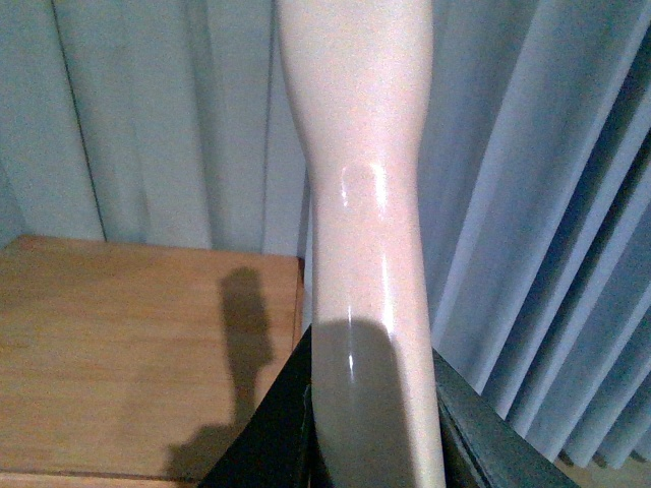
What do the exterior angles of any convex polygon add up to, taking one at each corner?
They always add up to 360 degrees.
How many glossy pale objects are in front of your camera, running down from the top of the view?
Just one
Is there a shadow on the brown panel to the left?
Yes, there is.
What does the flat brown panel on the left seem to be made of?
Wood
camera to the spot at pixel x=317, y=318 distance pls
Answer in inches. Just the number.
3.0
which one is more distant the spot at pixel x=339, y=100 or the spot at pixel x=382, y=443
spot at pixel x=339, y=100
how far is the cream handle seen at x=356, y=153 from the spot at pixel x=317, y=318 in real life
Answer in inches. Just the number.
1.4
